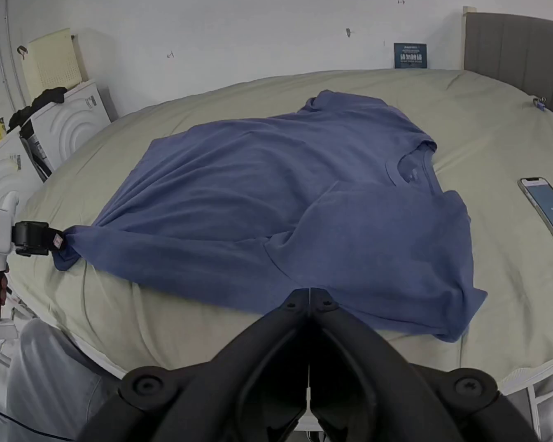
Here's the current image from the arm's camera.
(1) how far between pixel (368, 301) and pixel (341, 166)
Use inches.
Solution: Approximately 8.5 inches.
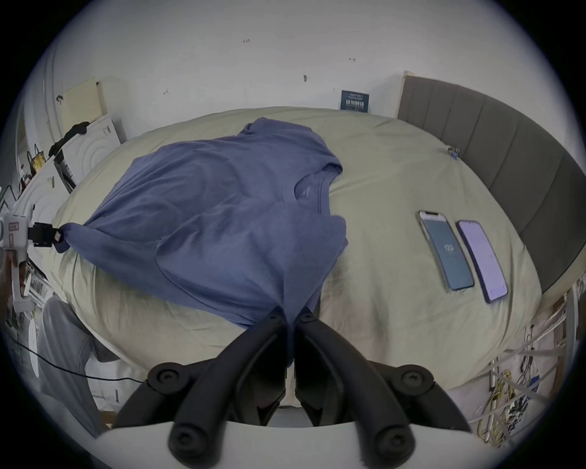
(2) how far between pixel (283, 204) and pixel (221, 133)
Use inches.
Solution: Approximately 17.9 inches.
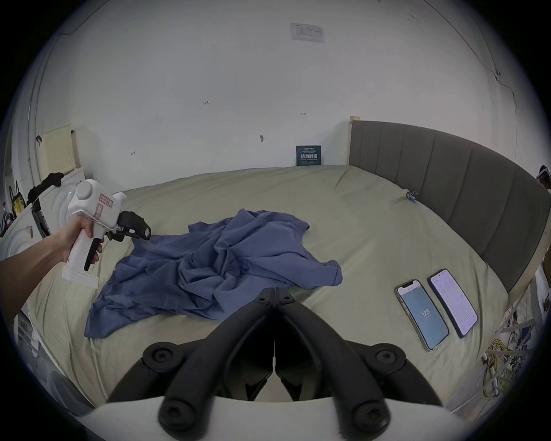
(3) how far between pixel (201, 159) and pixel (180, 141)
Use inches.
Solution: Approximately 7.8 inches.
